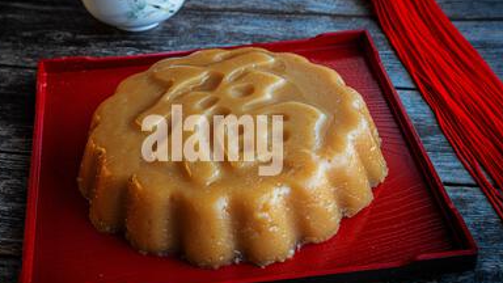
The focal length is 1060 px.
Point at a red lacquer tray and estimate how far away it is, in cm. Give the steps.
Position in the image: (134, 275)
Endpoints: (28, 197), (444, 197)
Size in the image = 444 - 28 = 416 px
True size ≈ 21.2 cm
Depth = focal length · true size / size in the image = 1060 · 21.2 / 416 = 54.0 cm
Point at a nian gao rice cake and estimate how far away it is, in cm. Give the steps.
Position in the image: (222, 184)
Endpoints: (80, 170), (379, 144)
Size in the image = √((379 - 80)² + (170 - 144)²) = 300 px
True size ≈ 15.1 cm
Depth = focal length · true size / size in the image = 1060 · 15.1 / 300 = 53.4 cm
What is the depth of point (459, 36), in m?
0.673
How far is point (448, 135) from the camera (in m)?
0.600
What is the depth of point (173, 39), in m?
0.703
